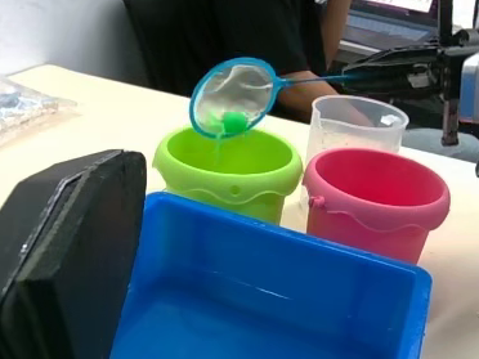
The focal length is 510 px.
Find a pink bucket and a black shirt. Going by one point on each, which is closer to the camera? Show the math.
Pink bucket: pixel (395, 210), depth: about 34.8 cm
Black shirt: pixel (250, 7), depth: about 95.5 cm
Compare the depths: 34.8 < 95.5
Answer: pink bucket
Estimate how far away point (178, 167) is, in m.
0.360
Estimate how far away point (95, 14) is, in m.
0.911
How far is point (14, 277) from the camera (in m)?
0.058
